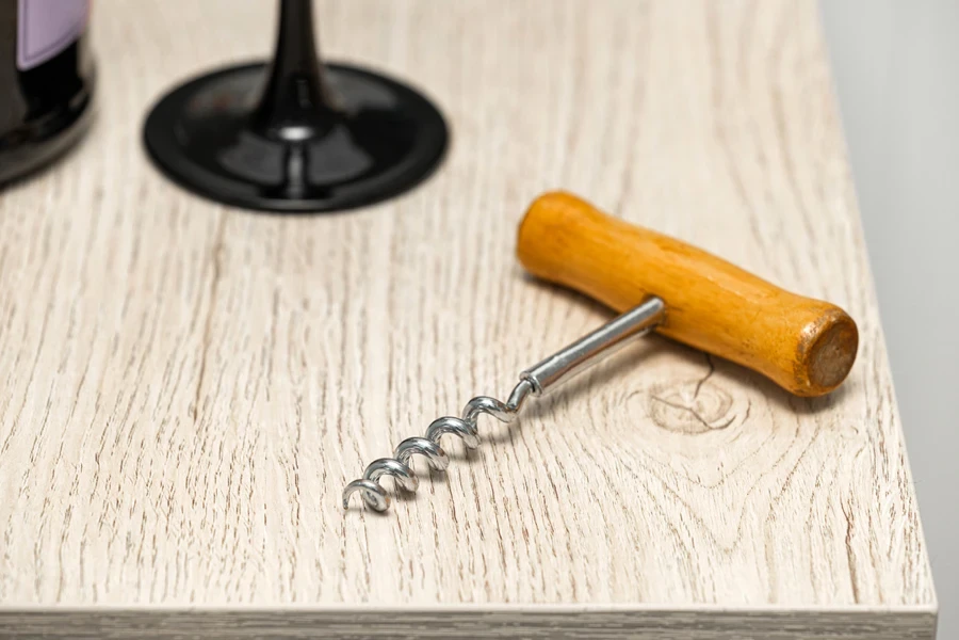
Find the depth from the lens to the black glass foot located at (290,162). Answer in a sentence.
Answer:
From where the picture was taken, the black glass foot located at (290,162) is about 20.0 inches away.
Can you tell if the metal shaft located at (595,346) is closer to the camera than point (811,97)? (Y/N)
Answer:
Y
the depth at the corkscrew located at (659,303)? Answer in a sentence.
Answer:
The camera is separated from the corkscrew located at (659,303) by 17.7 inches.
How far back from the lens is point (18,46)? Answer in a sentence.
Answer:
In this image, the depth of point (18,46) is roughly 18.7 inches.
